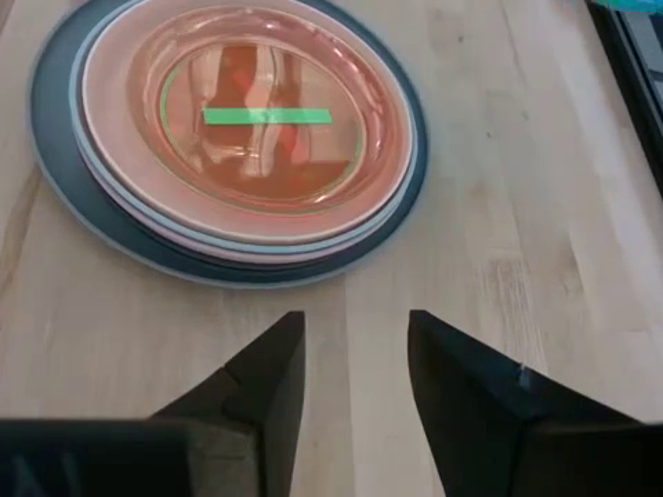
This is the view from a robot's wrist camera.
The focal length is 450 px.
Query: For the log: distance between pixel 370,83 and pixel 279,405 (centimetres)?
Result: ~25.7 cm.
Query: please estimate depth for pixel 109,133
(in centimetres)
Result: ~21.1 cm.
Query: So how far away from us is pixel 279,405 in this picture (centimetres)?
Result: ~6.9 cm.
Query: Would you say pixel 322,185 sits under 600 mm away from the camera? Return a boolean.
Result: True
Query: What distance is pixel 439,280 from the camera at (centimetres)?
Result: ~30.4 cm.
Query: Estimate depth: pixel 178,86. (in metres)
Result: ~0.247 m.
